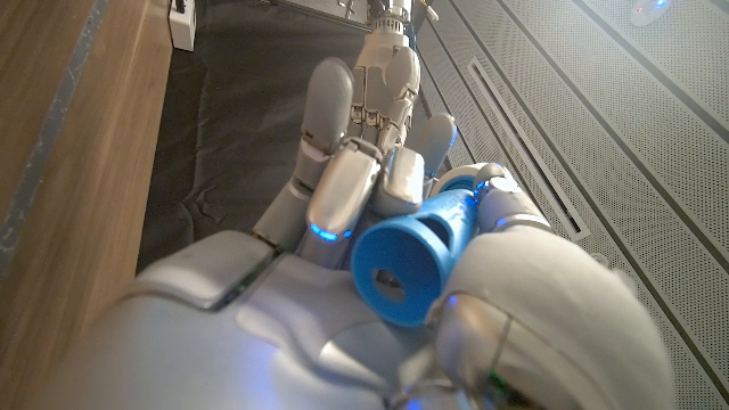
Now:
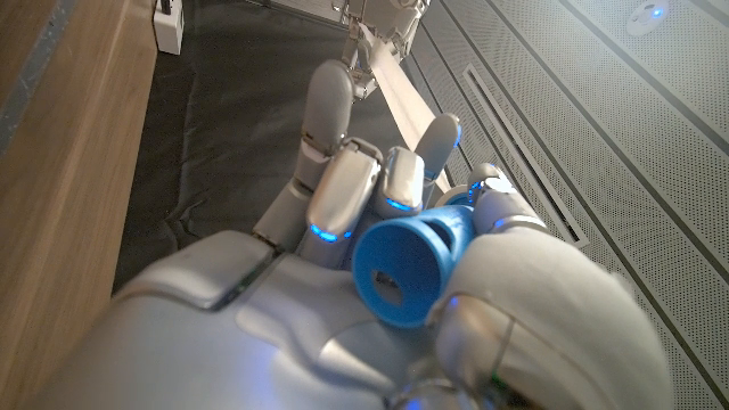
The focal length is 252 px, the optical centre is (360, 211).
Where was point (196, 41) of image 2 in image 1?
[207, 38]
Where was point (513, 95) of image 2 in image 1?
[515, 86]
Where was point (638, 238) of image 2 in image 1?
[639, 228]
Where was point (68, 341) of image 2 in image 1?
[105, 298]
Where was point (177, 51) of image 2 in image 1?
[190, 48]
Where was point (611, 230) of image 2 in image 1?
[611, 220]
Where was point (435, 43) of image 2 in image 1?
[441, 39]
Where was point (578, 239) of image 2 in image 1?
[579, 230]
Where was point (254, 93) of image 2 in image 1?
[262, 87]
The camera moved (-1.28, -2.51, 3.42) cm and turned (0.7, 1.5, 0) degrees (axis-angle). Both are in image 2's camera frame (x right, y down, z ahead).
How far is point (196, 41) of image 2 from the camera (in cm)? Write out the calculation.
In image 1: (207, 38)
Lens distortion: small, but non-square pixels can throw off triangulation
Depth by eye ≈ 67.3 cm
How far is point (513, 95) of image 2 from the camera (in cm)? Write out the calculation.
In image 1: (515, 86)
Lens distortion: small, but non-square pixels can throw off triangulation
Depth by eye ≈ 113.7 cm
